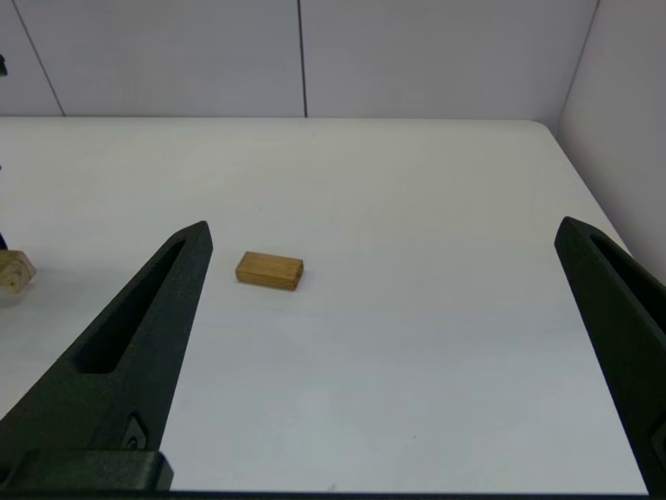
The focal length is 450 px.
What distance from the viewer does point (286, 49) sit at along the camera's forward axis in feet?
2.072

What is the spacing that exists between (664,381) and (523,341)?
29.7cm

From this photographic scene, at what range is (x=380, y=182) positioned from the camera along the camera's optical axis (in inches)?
21.66

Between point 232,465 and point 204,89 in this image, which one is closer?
point 232,465

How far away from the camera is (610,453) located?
28.3 centimetres

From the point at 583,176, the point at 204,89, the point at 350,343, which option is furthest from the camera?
the point at 204,89

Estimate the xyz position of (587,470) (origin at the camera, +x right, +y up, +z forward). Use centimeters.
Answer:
(16.0, -13.8, 27.5)

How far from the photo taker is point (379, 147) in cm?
62.3

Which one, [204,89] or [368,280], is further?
[204,89]

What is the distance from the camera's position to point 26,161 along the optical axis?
624 millimetres

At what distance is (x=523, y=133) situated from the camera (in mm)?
647

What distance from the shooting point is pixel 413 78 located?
0.644 meters

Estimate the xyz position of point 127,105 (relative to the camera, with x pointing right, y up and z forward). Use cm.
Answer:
(-32.0, 22.5, 70.3)

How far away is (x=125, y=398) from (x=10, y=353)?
14.64 inches

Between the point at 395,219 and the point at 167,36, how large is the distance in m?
0.424

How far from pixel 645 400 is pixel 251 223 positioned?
440 mm

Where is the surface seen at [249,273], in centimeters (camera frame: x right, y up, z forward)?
(-7.6, -2.1, 41.2)

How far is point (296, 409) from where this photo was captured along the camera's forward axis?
316mm

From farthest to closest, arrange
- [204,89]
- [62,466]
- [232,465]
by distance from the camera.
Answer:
[204,89], [232,465], [62,466]

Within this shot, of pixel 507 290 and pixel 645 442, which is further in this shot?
pixel 507 290

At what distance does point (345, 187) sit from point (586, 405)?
1.117 ft

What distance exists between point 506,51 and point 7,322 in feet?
2.164

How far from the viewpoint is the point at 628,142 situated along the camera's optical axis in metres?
0.489
